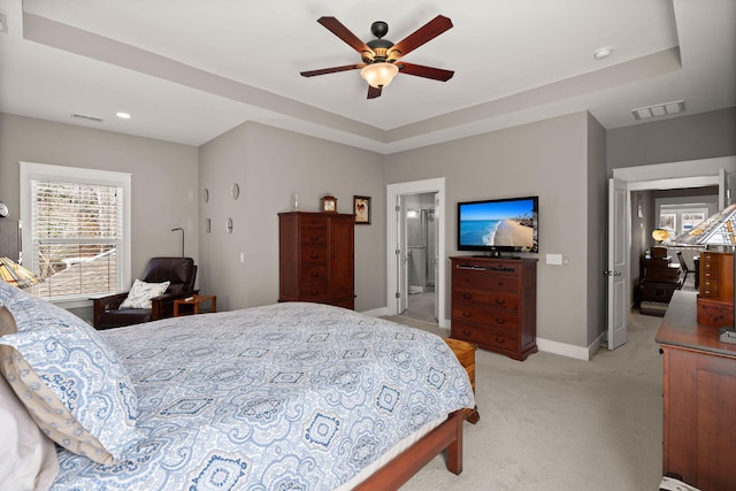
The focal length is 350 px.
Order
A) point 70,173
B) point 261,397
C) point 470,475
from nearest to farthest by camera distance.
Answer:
point 261,397, point 470,475, point 70,173

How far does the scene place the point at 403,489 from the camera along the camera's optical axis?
6.20 feet

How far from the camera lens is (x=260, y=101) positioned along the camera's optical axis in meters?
3.71

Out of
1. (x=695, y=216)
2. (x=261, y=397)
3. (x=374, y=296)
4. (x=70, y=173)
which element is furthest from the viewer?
(x=695, y=216)

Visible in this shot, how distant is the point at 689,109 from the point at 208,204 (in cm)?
574

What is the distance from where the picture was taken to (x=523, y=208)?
409 cm

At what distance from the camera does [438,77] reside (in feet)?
8.68

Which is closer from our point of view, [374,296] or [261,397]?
[261,397]

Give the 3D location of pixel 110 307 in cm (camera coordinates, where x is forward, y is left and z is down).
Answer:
(405, 294, 71)

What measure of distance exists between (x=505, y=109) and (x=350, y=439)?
3.72 metres

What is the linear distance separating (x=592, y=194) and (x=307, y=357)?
3.70 metres

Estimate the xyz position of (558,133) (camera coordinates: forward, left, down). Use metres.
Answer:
(3.90, -2.10, -1.23)

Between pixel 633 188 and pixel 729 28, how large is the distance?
2.35 metres

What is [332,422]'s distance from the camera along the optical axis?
1303mm

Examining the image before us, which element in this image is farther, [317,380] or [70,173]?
[70,173]

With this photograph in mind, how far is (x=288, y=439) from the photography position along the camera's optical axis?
117 cm

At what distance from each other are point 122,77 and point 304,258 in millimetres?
2370

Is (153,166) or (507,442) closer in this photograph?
(507,442)

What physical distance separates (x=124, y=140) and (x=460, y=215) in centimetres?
446

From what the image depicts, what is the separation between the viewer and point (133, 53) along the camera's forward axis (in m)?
2.88

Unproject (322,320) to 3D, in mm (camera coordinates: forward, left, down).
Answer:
(2330, 300, 493)

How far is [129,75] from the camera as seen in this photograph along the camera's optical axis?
116 inches

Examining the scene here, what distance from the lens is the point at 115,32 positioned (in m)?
2.69
